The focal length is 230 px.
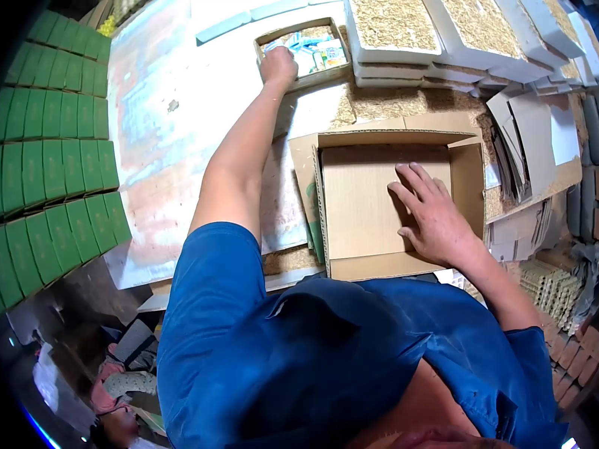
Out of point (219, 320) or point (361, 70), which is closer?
point (219, 320)

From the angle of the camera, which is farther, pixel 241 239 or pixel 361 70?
pixel 361 70

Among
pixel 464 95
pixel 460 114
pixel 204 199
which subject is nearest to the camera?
pixel 204 199

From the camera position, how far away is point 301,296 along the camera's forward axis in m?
0.201

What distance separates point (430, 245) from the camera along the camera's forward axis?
28.9cm

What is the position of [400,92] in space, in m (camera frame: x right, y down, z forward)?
(0.271, -0.372, 0.520)

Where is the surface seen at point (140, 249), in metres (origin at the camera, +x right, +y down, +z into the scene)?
(-0.599, 0.095, 0.703)

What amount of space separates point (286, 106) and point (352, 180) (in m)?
0.349

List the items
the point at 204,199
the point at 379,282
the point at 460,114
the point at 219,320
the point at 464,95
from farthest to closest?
the point at 464,95, the point at 460,114, the point at 379,282, the point at 204,199, the point at 219,320

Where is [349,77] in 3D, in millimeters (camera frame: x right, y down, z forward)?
(127, -407, 531)

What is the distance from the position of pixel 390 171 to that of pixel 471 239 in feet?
0.588

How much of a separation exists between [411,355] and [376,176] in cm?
29.0

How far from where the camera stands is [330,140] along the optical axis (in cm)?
35.9

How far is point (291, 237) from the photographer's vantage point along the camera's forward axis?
65.0 centimetres

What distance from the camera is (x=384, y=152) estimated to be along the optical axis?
362 millimetres

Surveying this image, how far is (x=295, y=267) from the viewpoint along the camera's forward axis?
78.9 centimetres

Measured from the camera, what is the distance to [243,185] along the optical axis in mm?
283

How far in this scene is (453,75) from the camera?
40.6cm

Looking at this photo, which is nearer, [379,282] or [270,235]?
[379,282]

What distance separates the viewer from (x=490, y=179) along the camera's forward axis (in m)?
0.556

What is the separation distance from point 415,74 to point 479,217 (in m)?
0.382

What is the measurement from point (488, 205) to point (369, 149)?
1.946 feet

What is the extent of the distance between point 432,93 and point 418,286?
0.551 metres
